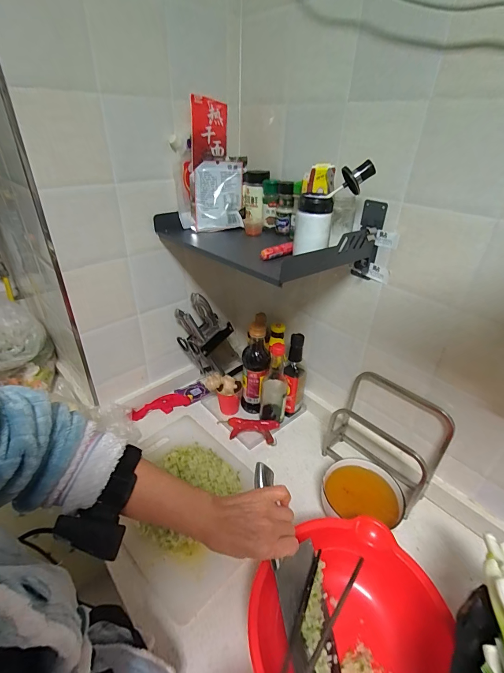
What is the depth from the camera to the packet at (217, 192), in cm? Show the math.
Opposite edges: (216, 160), (216, 232)
True span across the line of sight ≈ 16.5 cm
Span in pixels = 232 − 160 = 72 px
Focal length ≈ 330 px
Depth = focal length × true span / span in pixels = 330 × 16.5 / 72 = 75.6 cm
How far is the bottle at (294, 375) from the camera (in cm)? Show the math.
Opposite edges: (293, 333), (295, 413)
True span across the line of sight ≈ 20.9 cm
Span in pixels = √((295 − 293)² + (413 − 333)²) = 80 px
Depth = focal length × true span / span in pixels = 330 × 20.9 / 80 = 86.2 cm
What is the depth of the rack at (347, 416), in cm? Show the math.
Opposite edges: (331, 414), (432, 479)
True span across the line of sight ≈ 26.5 cm
Span in pixels = √((432 − 331)² + (479 − 414)²) = 120 px
Depth = focal length × true span / span in pixels = 330 × 26.5 / 120 = 72.9 cm
